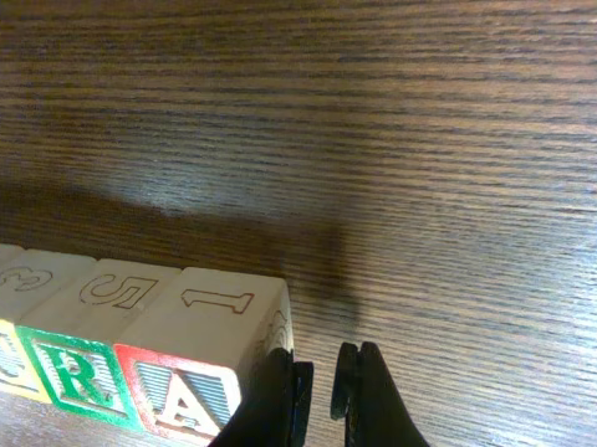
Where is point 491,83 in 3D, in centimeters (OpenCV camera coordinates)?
(3.3, -2.4, 6.8)

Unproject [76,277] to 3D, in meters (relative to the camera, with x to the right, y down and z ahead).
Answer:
(-0.062, 0.015, 0.111)

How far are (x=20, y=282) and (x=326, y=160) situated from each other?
0.09 metres

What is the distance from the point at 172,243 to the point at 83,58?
0.160 feet

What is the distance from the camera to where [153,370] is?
0.289 ft

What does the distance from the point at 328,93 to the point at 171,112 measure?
37 mm

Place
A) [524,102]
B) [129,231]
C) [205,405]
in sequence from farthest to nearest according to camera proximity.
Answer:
[129,231], [205,405], [524,102]

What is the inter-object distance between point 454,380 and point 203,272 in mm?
70

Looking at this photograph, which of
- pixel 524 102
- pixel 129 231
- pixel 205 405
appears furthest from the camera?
pixel 129 231

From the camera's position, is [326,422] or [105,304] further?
[326,422]

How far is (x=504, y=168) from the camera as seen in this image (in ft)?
0.24

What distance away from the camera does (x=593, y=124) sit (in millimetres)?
67

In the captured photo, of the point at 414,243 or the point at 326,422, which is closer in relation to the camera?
the point at 414,243

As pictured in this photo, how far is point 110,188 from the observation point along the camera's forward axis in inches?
4.19

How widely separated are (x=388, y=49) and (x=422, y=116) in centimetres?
1.3

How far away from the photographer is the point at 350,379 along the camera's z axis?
75mm

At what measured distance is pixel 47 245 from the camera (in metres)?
0.13

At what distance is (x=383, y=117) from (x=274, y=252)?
0.138ft

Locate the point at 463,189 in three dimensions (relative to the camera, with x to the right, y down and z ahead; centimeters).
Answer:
(3.2, -0.7, 7.8)

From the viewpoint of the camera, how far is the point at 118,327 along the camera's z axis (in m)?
0.09

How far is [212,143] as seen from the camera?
9.1 centimetres

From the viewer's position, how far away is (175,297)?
9.9 centimetres

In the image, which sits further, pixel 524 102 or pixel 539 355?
pixel 539 355
